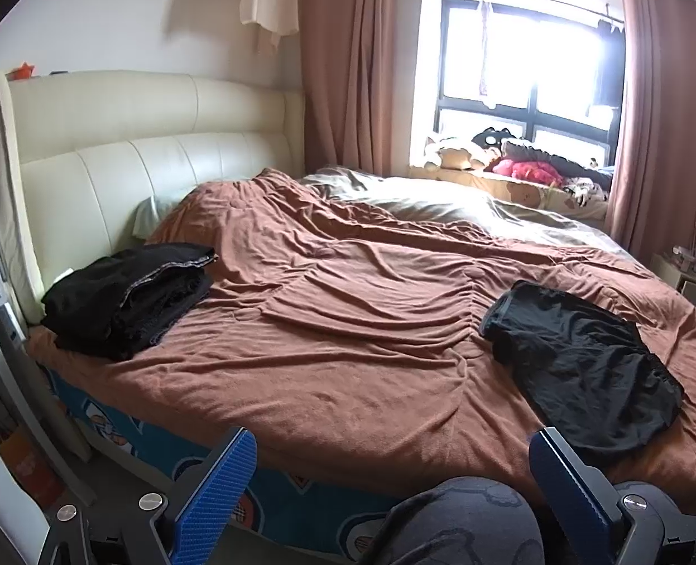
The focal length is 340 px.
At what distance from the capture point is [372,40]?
1610mm

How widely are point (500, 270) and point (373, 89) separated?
137.9cm

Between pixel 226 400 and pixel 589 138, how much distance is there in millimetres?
2899

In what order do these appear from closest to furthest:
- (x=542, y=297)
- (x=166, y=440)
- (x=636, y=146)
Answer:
1. (x=166, y=440)
2. (x=542, y=297)
3. (x=636, y=146)

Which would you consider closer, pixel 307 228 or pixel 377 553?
pixel 377 553

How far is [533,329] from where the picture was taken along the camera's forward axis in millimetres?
521

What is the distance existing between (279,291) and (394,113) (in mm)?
1521

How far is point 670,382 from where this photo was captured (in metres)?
0.35

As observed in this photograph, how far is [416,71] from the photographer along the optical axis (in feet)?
5.54

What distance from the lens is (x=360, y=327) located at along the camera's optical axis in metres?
0.58

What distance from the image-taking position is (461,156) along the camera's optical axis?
177.9 centimetres

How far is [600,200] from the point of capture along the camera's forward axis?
1543 millimetres

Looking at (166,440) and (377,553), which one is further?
(166,440)

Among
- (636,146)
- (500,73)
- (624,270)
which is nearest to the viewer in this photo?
(624,270)

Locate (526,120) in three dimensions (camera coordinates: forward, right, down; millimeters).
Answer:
(2211, 1315, -1323)

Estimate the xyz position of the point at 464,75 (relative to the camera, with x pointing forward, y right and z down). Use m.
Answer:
(2.269, 0.848, -1.691)

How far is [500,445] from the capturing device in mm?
327

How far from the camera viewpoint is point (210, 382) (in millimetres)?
429

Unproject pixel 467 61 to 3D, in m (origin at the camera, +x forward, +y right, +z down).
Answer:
(2.217, 0.863, -1.807)

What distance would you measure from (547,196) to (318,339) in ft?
5.56

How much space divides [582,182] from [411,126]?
1041 millimetres

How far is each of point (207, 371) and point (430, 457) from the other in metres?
0.33

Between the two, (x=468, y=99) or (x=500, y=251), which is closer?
(x=500, y=251)
